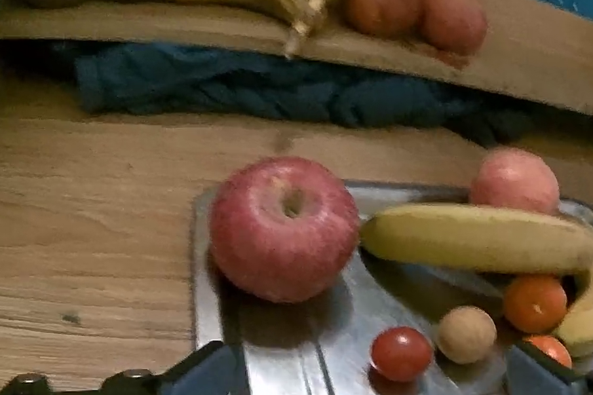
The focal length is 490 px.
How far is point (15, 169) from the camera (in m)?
0.24
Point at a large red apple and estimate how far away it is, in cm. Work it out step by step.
Pixel: (283, 223)
Edge pixels: (210, 229), (358, 229)
Apparent size = 358 - 210 = 148 px
Real size: about 6.3 cm
Depth = focal length * real size / apparent size = 490 * 6.3 / 148 = 20.9 cm
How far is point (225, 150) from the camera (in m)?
0.32
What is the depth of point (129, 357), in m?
0.18
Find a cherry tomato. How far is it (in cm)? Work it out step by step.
Pixel: (403, 353)
Edge pixels: (381, 375), (419, 332)
Apparent size = sqrt((419 - 381)^2 + (375 - 332)^2) = 57 px
Real size: about 2.4 cm
Depth = focal length * real size / apparent size = 490 * 2.4 / 57 = 20.6 cm
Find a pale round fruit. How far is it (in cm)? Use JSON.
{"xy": [516, 179], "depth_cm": 26.4}
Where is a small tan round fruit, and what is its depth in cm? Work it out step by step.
Pixel: (464, 329)
Edge pixels: (466, 306), (466, 363)
Apparent size = 363 - 306 = 57 px
Real size: about 2.6 cm
Depth = focal length * real size / apparent size = 490 * 2.6 / 57 = 22.4 cm
